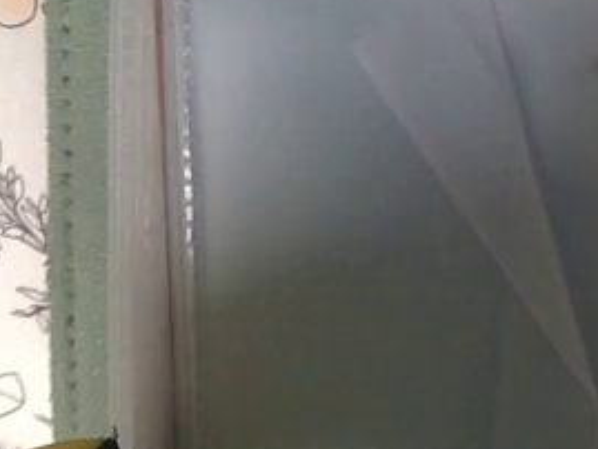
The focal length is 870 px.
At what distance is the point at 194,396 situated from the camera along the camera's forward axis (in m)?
0.106

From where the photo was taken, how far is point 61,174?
0.397ft

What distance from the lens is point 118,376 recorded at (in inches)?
4.74

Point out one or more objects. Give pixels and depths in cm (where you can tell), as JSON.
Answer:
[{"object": "sleeves", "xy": [481, 278]}, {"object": "open card holder", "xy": [83, 167], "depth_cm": 11.9}]

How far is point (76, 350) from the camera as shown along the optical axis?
0.415ft

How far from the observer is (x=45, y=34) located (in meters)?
0.119
